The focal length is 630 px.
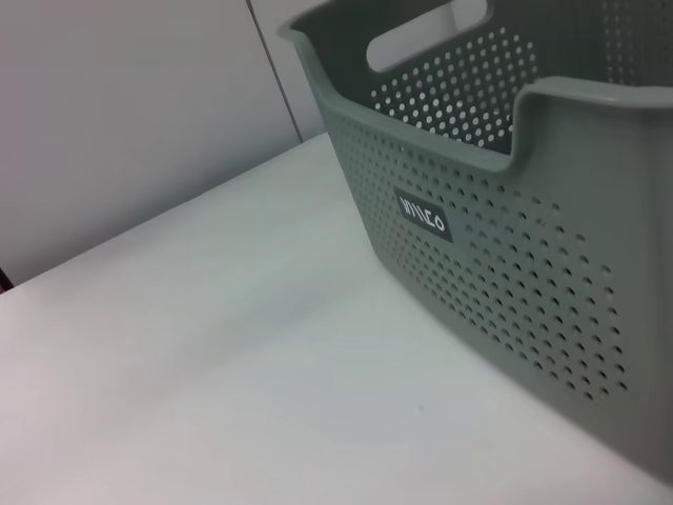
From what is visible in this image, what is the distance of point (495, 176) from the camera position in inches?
10.05

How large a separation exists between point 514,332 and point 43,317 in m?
0.496

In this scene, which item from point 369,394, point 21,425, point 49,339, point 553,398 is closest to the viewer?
point 553,398

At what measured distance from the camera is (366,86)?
0.490 metres

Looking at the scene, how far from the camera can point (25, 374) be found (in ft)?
1.820

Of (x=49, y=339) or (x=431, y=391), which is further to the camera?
(x=49, y=339)

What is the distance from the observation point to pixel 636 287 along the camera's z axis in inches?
8.81

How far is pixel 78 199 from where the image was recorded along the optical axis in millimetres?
753

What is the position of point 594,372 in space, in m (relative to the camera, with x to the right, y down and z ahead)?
(0.108, 0.050, 0.277)

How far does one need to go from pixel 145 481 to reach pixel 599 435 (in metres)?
0.266

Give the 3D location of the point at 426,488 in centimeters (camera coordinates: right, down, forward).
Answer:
(4.2, 11.7, 32.3)

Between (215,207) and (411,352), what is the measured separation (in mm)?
382

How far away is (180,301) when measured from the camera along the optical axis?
1.869ft

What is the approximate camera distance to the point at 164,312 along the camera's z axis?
563mm

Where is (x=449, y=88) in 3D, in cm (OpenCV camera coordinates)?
(8.7, -13.6, 52.0)

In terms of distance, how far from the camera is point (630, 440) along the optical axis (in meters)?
0.284

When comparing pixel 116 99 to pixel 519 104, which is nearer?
pixel 519 104

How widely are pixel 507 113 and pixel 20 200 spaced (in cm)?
54.3

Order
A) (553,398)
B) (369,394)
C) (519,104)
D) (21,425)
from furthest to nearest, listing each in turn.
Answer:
1. (21,425)
2. (369,394)
3. (553,398)
4. (519,104)

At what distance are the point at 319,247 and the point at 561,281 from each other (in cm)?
32.6

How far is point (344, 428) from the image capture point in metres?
0.376

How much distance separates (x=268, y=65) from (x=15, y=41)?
0.270 metres

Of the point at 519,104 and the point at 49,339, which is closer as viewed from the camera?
the point at 519,104
